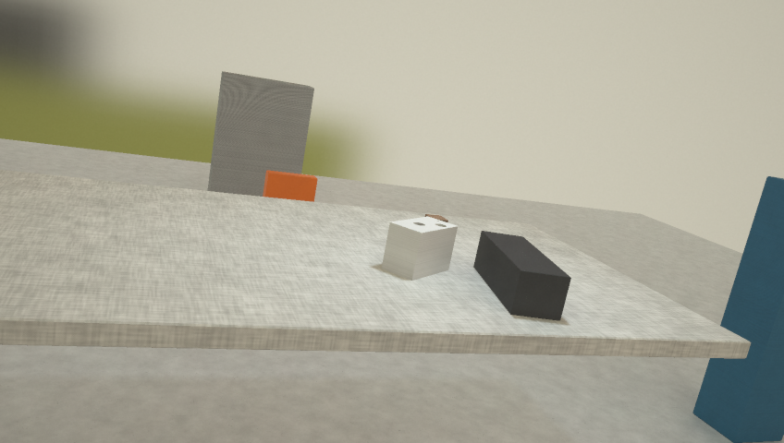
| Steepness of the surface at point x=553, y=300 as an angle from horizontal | 90 deg |
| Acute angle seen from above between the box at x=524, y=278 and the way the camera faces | 10 deg |
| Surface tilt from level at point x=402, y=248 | 90 deg |
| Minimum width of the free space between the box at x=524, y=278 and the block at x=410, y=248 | 5.4 cm |
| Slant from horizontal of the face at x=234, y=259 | 0 deg |
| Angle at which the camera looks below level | 13 deg |
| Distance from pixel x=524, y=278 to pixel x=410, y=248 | 18.4 cm |
